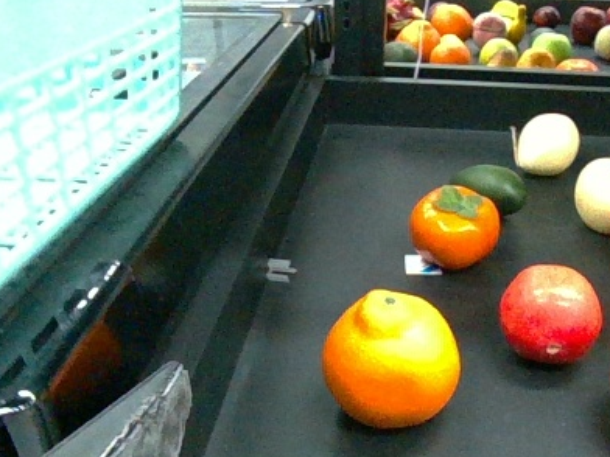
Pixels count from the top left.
1. For my lab report, what is the width of the orange? Give it in mm.
Just about 93 mm.
2. Depth of the teal basket from the viewer? Give it in mm.
Somewhere near 274 mm.
3. Depth reading at the orange? Give it in mm.
401 mm or so.
